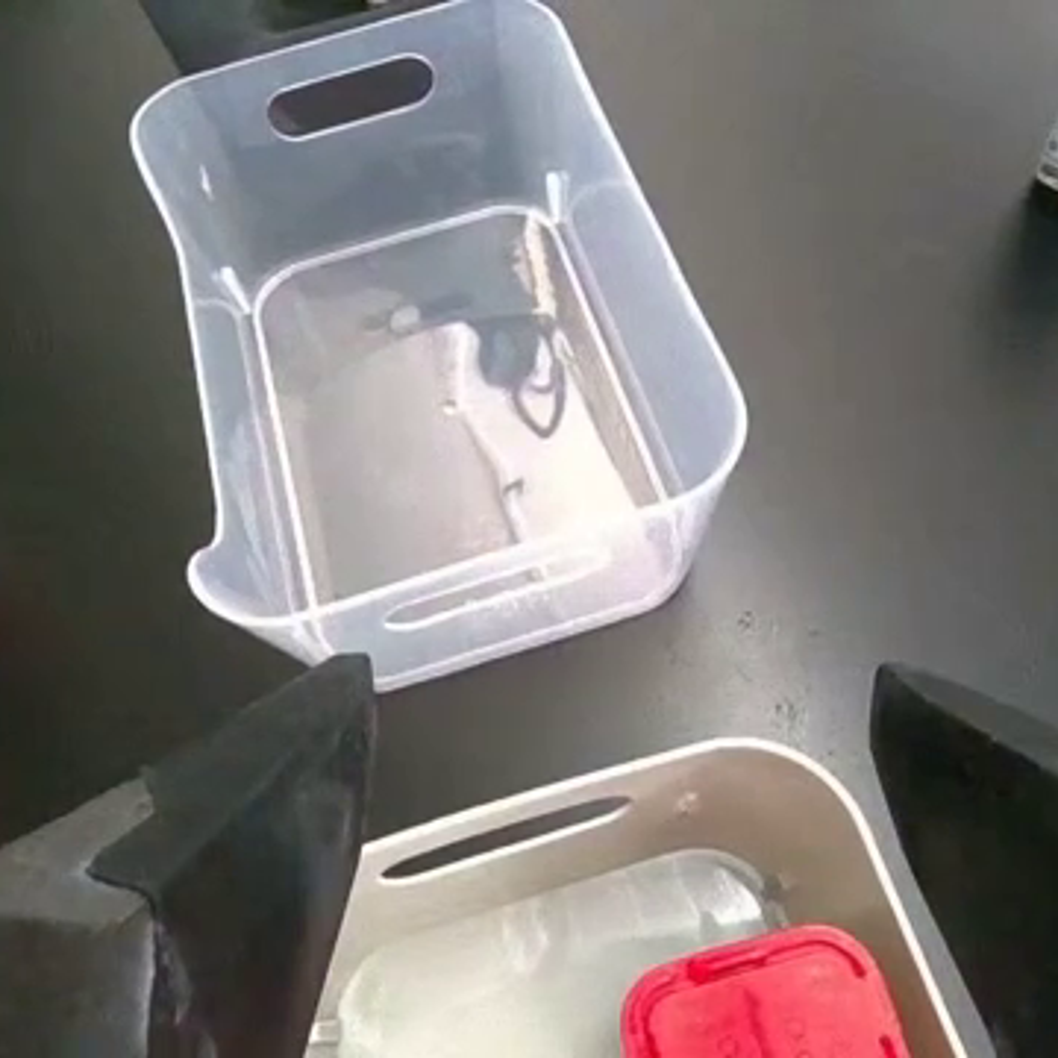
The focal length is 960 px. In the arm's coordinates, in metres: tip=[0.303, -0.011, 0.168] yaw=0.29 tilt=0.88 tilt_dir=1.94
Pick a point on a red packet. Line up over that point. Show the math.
Red packet: pixel (780, 997)
Where the gripper would land: (650, 920)
Offset right in the image ≈ 0.023 m
Offset up in the image ≈ -0.025 m
Image right, in the arm's axes = (cos(yaw), sin(yaw)) = (cos(0.29), sin(0.29)) = (0.958, 0.286)
Image up, in the arm's axes = (-sin(yaw), cos(yaw)) = (-0.286, 0.958)
Move = offset right × image right + offset up × image up = 0.023 × (0.958, 0.286) + (-0.025) × (-0.286, 0.958) = (0.029, -0.017) m
Target = tip + move = (0.303, -0.011) + (0.029, -0.017) = (0.332, -0.028) m
Length of the move = √(0.029² + (-0.017)²) = 0.034 m
Lined up to begin with (within 0.02 m)? 0.034 ≥ 0.02, so no
